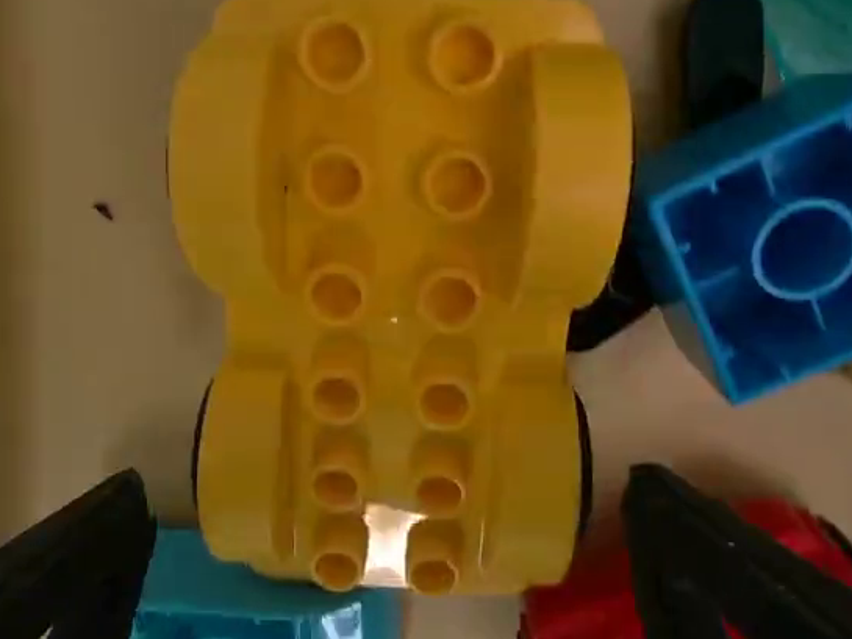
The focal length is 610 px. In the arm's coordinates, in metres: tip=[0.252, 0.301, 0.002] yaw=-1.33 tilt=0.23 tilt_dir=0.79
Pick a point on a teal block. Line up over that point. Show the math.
Teal block: at (230, 600)
Going straight down, the gripper lands at: (391, 483)
Offset right in the picture: about -0.029 m
Offset up in the picture: about -0.027 m
Picture right, in the arm's axes = (cos(yaw), sin(yaw)) = (cos(-1.33), sin(-1.33)) = (0.238, -0.971)
Picture up, in the arm's axes = (-sin(yaw), cos(yaw)) = (0.971, 0.238)
Move = offset right * picture right + offset up * picture up = -0.029 * (0.238, -0.971) + (-0.027) * (0.971, 0.238) = (-0.033, 0.022) m
Goal = tip + move = (0.252, 0.301) + (-0.033, 0.022) = (0.219, 0.323) m
Length of the move = sqrt((-0.033)^2 + 0.022^2) = 0.040 m
Lined up already (within 0.02 m)? 0.040 >= 0.02, so no
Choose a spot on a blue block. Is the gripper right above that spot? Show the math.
Blue block: at (769, 235)
Going straight down, the gripper lands at: (391, 483)
Offset right in the picture: about 0.052 m
Offset up in the picture: about 0.042 m
Picture right, in the arm's axes = (cos(yaw), sin(yaw)) = (cos(-1.33), sin(-1.33)) = (0.238, -0.971)
Picture up, in the arm's axes = (-sin(yaw), cos(yaw)) = (0.971, 0.238)
Move = offset right * picture right + offset up * picture up = 0.052 * (0.238, -0.971) + 0.042 * (0.971, 0.238) = (0.053, -0.040) m
Goal = tip + move = (0.252, 0.301) + (0.053, -0.040) = (0.305, 0.261) m
Length of the move = sqrt(0.053^2 + (-0.040)^2) = 0.066 m
Lined up (within 0.02 m)? 0.066 >= 0.02, so no
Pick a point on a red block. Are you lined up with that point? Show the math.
Red block: at (607, 585)
Going straight down, the gripper lands at: (391, 483)
Offset right in the picture: about 0.039 m
Offset up in the picture: about -0.027 m
Picture right, in the arm's axes = (cos(yaw), sin(yaw)) = (cos(-1.33), sin(-1.33)) = (0.238, -0.971)
Picture up, in the arm's axes = (-sin(yaw), cos(yaw)) = (0.971, 0.238)
Move = offset right * picture right + offset up * picture up = 0.039 * (0.238, -0.971) + (-0.027) * (0.971, 0.238) = (-0.017, -0.044) m
Goal = tip + move = (0.252, 0.301) + (-0.017, -0.044) = (0.235, 0.257) m
Length of the move = sqrt((-0.017)^2 + (-0.044)^2) = 0.047 m
Lined up (within 0.02 m)? 0.047 >= 0.02, so no
